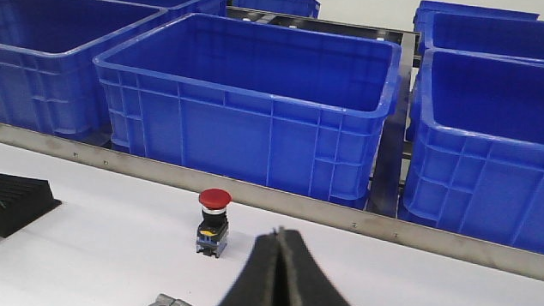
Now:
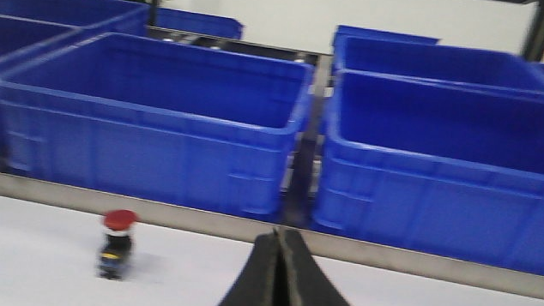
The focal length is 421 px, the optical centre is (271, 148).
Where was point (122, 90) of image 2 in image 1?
[206, 70]
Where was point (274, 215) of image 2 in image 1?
[362, 202]
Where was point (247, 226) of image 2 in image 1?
[335, 212]
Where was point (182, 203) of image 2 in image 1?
[270, 185]
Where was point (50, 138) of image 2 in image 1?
[146, 117]
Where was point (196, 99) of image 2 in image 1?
[279, 80]
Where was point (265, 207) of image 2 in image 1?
[354, 192]
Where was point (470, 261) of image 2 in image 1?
out of view
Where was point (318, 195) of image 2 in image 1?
[411, 183]
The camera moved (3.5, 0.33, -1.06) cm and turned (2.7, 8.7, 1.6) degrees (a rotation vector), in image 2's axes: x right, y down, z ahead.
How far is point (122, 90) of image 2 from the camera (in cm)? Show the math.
In image 1: (206, 70)
Lens distortion: small
Without the rotation = (206, 70) rotated by (-2.7, -8.7, -1.6) degrees = (137, 91)
Parallax in x = 137 - 122 = 15 px
Pixels from centre = 137 - 271 = -134 px
Depth = (focal length · move right - pixels from centre · move ahead) / parallax = (421 · 3.5 - (-134) · (-1.06)) / 15 = (1473.5 - 142.04) / 15 = 1331.46 / 15 = 88.8 cm
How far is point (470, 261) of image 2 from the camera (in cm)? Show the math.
In image 1: out of view, so can't triangulate
Depth by eye ≈ 58.3 cm
